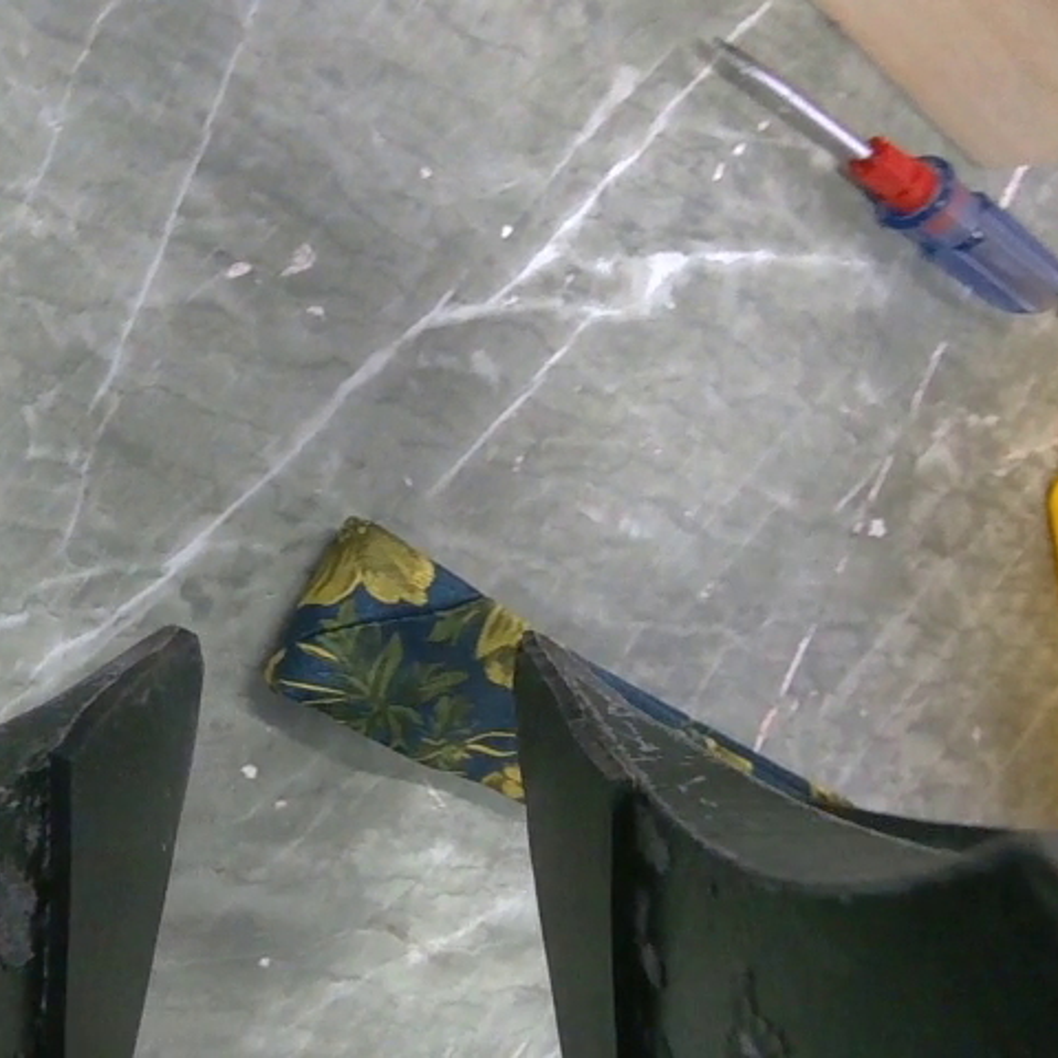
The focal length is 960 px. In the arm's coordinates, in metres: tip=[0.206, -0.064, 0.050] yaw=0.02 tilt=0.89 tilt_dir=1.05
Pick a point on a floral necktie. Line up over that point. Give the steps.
Floral necktie: pixel (397, 651)
Where the gripper would land: (240, 591)
Error right in the picture ≈ 0.026 m
Error up in the picture ≈ -0.012 m
Picture right, in the arm's axes = (cos(yaw), sin(yaw)) = (cos(0.02), sin(0.02)) = (1.000, 0.020)
Picture up, in the arm's axes = (-sin(yaw), cos(yaw)) = (-0.020, 1.000)
Move = error right × picture right + error up × picture up = 0.026 × (1.000, 0.020) + (-0.012) × (-0.020, 1.000) = (0.026, -0.011) m
Target = tip + move = (0.206, -0.064) + (0.026, -0.011) = (0.232, -0.075) m
Length of the move = √(0.026² + (-0.011)²) = 0.028 m
Already lined up (within 0.02 m)? 0.028 ≥ 0.02, so no
